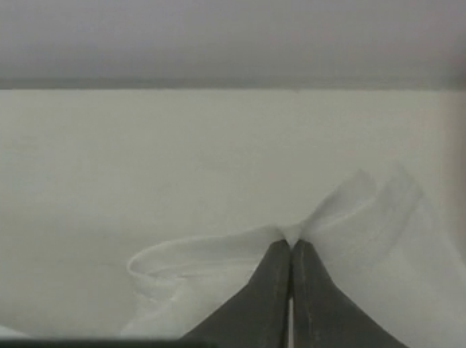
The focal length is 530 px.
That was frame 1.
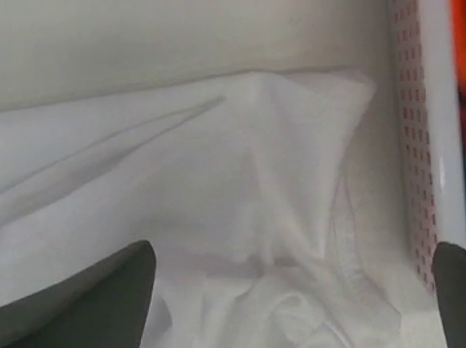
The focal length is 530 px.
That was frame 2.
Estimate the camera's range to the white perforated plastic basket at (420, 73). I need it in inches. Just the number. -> 8.4
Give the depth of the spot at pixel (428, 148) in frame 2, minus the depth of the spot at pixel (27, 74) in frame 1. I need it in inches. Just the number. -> -23.4
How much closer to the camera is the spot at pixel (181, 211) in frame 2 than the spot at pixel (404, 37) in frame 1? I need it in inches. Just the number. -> 13.4
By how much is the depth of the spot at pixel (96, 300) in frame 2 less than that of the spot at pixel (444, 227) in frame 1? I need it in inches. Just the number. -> 17.7
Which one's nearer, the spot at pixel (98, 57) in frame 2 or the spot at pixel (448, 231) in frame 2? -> spot at pixel (448, 231) in frame 2
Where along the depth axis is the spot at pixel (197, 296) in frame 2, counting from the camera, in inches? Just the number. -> 11.5
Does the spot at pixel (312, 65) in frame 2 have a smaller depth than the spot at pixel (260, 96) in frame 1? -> yes
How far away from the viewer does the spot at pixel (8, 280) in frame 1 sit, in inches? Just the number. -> 25.2
